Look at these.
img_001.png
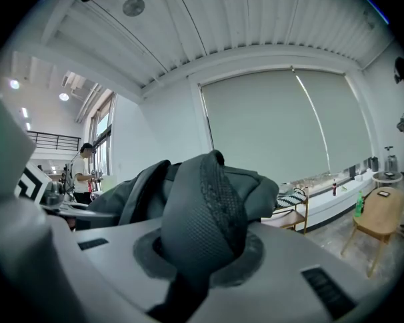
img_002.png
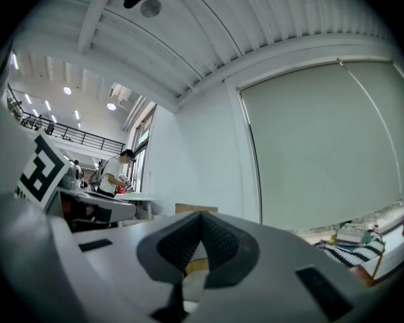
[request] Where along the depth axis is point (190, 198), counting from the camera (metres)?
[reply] 1.18
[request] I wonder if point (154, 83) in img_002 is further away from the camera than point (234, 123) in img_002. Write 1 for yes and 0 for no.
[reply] 1
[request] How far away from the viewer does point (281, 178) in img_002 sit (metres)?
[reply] 0.80
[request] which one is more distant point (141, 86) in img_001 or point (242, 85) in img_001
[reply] point (141, 86) in img_001
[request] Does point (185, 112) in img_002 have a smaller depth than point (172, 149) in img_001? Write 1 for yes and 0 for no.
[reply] 0
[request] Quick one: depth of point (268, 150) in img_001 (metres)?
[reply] 1.21
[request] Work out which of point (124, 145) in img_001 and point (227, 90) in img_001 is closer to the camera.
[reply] point (227, 90) in img_001
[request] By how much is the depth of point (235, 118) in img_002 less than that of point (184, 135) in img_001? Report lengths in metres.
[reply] 0.35
